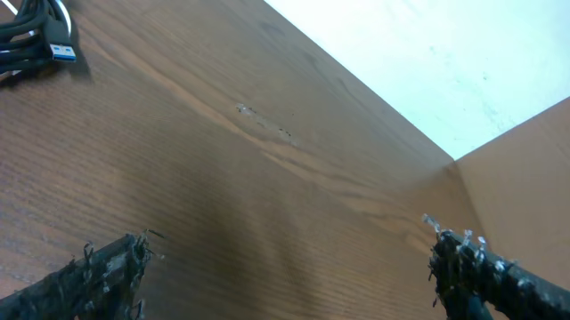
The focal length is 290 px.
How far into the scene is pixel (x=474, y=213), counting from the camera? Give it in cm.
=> Close to 58.7cm.
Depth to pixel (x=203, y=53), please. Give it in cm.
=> Its depth is about 32.2cm.
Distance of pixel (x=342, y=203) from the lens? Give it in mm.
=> Depth: 330mm.
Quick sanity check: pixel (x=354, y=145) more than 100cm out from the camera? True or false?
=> False
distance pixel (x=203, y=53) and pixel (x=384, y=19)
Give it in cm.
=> Just about 35.9cm.
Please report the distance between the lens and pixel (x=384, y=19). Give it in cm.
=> I'd estimate 51.5cm.
